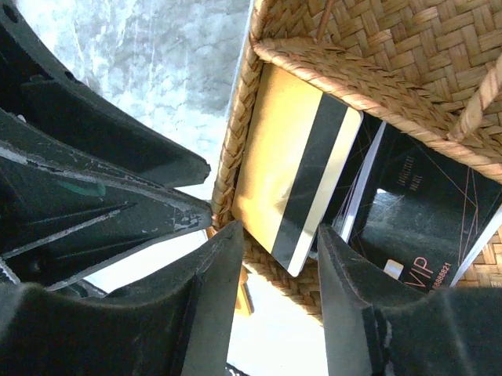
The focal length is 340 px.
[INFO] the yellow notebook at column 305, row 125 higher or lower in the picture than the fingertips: Higher.
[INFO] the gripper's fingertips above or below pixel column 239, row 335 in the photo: Above.
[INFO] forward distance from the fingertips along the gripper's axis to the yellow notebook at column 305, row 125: 0.025 m.
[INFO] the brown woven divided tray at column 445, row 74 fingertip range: 0.100 m.
